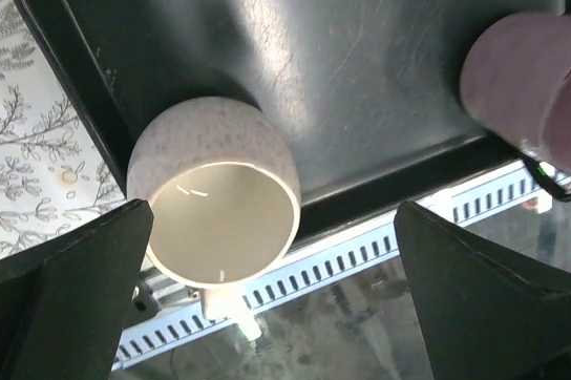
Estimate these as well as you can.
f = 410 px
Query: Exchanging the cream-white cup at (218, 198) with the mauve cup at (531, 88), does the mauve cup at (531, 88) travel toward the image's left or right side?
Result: Left
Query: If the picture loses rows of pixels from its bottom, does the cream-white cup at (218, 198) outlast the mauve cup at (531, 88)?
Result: No
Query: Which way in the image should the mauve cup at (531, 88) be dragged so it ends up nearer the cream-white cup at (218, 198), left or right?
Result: Left
